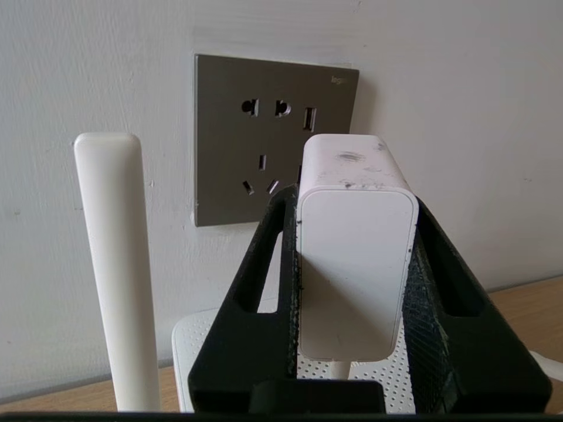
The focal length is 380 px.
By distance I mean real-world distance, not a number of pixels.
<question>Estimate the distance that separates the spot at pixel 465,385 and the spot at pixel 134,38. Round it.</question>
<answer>17 cm</answer>
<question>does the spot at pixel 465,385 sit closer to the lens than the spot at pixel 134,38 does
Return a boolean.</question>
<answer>True</answer>
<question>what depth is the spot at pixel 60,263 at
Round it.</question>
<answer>20 cm</answer>
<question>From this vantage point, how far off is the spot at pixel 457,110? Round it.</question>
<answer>24 cm</answer>
